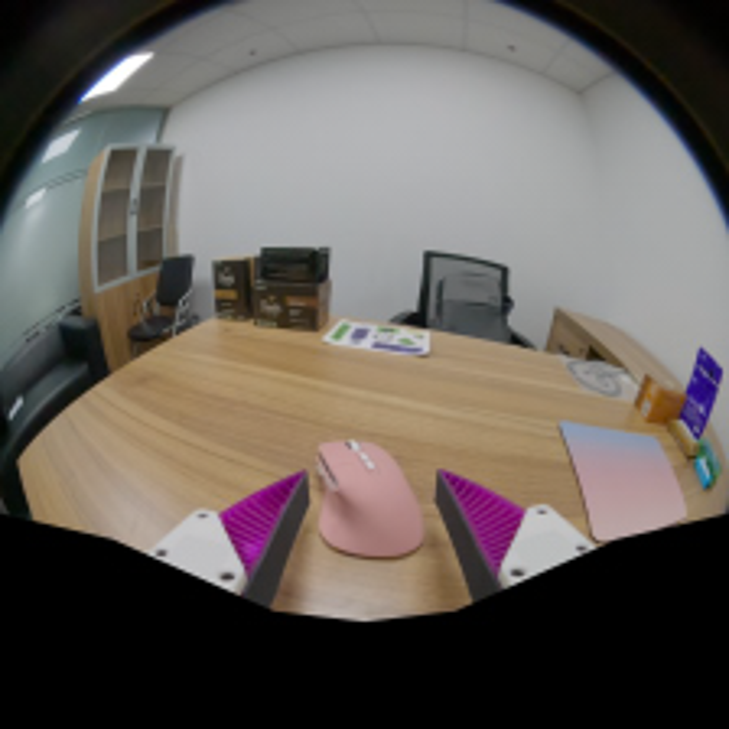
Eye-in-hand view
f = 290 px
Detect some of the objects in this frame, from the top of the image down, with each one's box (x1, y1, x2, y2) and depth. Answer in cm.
- black box: [257, 247, 329, 283]; 53.4 cm
- black mesh office chair: [391, 251, 534, 348]; 111.9 cm
- black mesh office chair: [127, 254, 195, 355]; 174.2 cm
- brown cardboard box: [212, 257, 254, 319]; 57.2 cm
- brown cardboard box: [254, 280, 332, 332]; 55.5 cm
- pink computer mouse: [319, 439, 423, 557]; 18.2 cm

